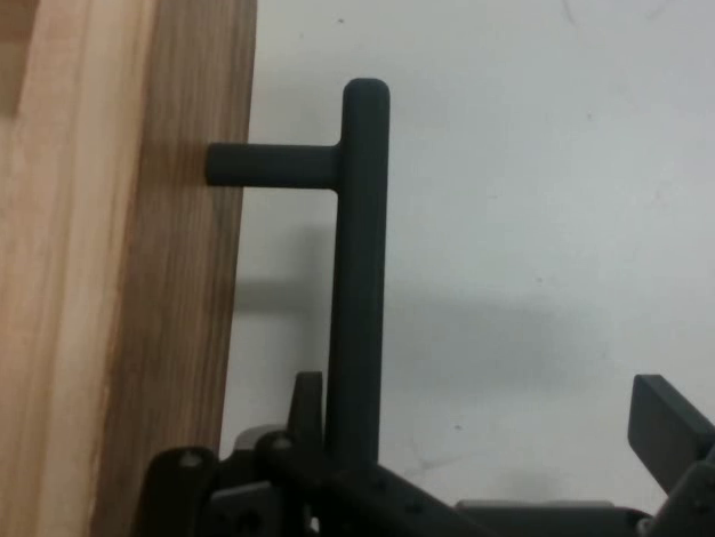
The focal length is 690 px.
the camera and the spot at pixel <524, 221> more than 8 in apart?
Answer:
yes
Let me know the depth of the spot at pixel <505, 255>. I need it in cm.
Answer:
Maybe 27.5 cm.
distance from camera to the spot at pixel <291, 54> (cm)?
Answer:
Looks like 30.2 cm.
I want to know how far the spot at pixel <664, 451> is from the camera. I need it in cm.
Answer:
It's 15.5 cm away.
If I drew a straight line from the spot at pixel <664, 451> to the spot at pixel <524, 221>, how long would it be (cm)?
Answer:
It's about 13.7 cm.
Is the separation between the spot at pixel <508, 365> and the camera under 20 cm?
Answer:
no
